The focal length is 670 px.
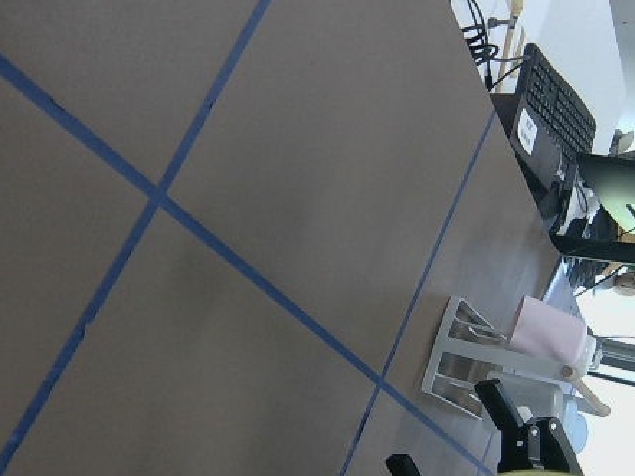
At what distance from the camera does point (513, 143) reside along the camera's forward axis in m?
1.060

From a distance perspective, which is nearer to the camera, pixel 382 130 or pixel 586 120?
pixel 382 130

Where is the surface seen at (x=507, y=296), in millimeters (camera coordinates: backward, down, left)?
(-1039, 92, -296)

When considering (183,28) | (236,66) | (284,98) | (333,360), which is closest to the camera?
(183,28)

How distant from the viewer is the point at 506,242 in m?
1.001

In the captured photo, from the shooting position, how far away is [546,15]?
125.9cm

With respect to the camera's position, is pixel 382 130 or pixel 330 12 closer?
pixel 330 12

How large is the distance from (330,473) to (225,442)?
0.186m

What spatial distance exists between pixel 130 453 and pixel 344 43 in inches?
15.76

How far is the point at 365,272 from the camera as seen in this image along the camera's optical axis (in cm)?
70.6

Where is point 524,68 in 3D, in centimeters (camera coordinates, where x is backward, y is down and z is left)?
(-118.9, -29.7, -36.3)

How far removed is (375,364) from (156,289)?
1.104 feet

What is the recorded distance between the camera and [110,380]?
46.6 cm

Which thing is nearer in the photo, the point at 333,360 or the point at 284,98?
the point at 284,98

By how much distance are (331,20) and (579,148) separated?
1.006m

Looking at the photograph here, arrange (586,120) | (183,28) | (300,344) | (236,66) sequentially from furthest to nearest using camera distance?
(586,120)
(300,344)
(236,66)
(183,28)

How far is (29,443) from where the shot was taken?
1.386 feet

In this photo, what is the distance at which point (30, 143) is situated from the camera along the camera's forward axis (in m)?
0.401

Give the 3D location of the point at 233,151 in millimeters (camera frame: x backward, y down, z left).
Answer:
(-533, -68, 66)

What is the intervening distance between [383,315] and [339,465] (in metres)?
0.172

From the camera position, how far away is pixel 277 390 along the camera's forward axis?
615 millimetres

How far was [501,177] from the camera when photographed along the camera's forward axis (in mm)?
952

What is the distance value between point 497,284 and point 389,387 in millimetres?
305
